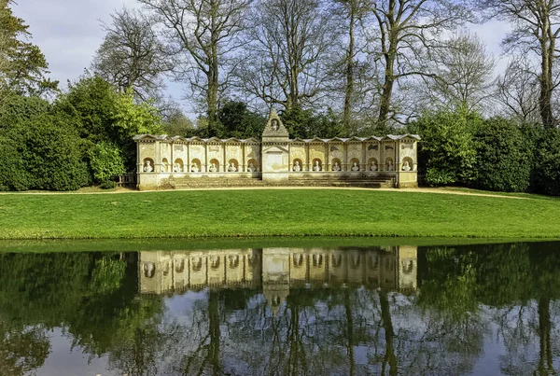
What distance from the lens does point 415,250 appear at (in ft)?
40.0

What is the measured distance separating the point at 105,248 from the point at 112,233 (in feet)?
7.16

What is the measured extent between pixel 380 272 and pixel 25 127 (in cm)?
2330

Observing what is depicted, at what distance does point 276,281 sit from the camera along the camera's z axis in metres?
9.02

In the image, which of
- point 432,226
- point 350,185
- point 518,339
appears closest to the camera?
point 518,339

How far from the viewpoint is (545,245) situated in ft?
42.7

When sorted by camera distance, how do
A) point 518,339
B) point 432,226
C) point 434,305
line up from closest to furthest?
point 518,339, point 434,305, point 432,226

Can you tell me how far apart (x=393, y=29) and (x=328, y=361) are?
99.9 feet

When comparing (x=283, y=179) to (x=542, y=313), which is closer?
(x=542, y=313)

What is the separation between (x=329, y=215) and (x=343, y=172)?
38.6 feet

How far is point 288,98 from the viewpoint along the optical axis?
36312mm

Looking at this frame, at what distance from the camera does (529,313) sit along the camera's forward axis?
23.1 ft

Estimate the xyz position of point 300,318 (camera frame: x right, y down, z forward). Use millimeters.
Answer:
(314, 2045, 6879)

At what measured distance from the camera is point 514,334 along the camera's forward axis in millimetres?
6230

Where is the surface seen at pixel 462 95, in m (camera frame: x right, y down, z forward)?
(15.20, -7.70, 36.62)

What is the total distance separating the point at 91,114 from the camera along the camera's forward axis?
27.8m

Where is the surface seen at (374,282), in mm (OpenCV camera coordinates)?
(1920, 1910, 8906)

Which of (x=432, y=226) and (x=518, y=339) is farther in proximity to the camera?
(x=432, y=226)

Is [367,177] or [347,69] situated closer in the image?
[367,177]

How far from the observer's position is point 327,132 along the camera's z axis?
104 feet

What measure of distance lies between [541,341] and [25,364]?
21.8 feet

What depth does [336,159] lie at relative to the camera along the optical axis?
29688 mm

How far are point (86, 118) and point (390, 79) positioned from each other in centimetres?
2107
